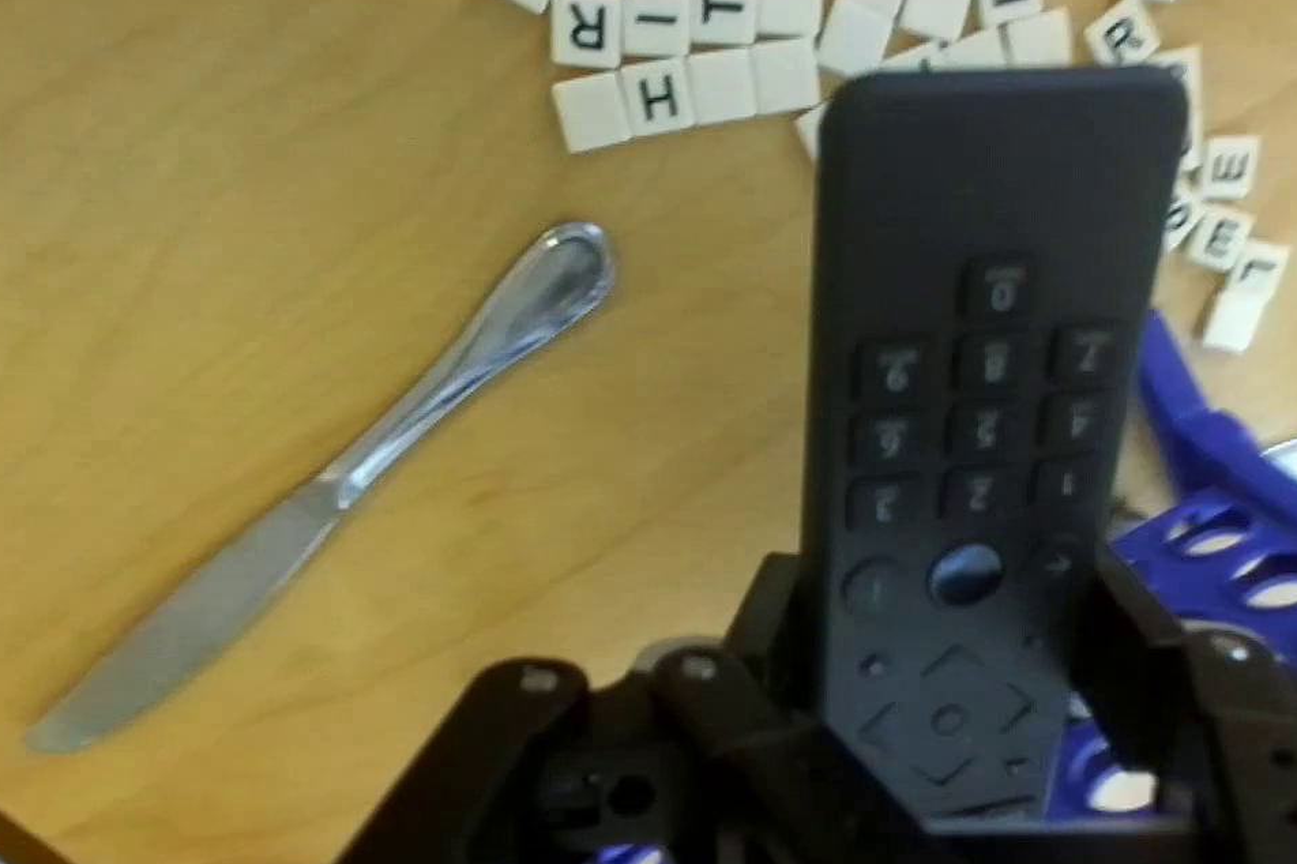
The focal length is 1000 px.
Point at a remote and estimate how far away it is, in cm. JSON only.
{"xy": [999, 213], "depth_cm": 11.8}
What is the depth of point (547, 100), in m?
0.290
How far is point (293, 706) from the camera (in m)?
0.354
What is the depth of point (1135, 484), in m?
0.388
